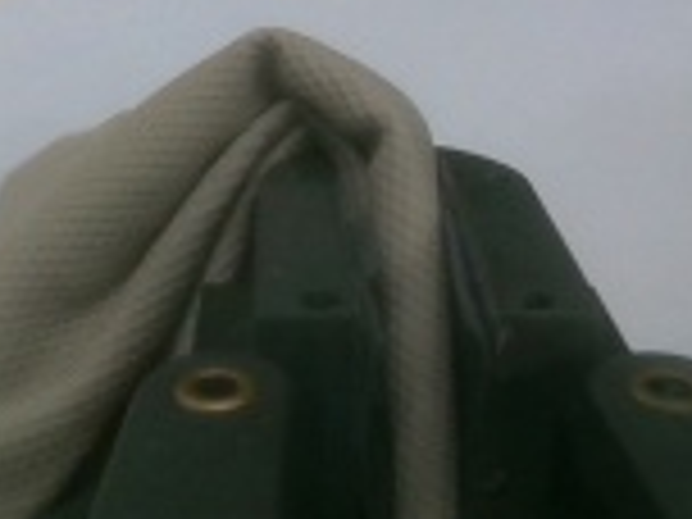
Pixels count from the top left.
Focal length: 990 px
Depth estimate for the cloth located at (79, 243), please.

0.101m

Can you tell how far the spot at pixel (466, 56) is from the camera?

0.339m

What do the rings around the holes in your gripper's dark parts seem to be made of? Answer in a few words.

Brass-coloured metal

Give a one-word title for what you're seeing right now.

Grasp

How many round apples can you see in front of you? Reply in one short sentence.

There are no apples in view.

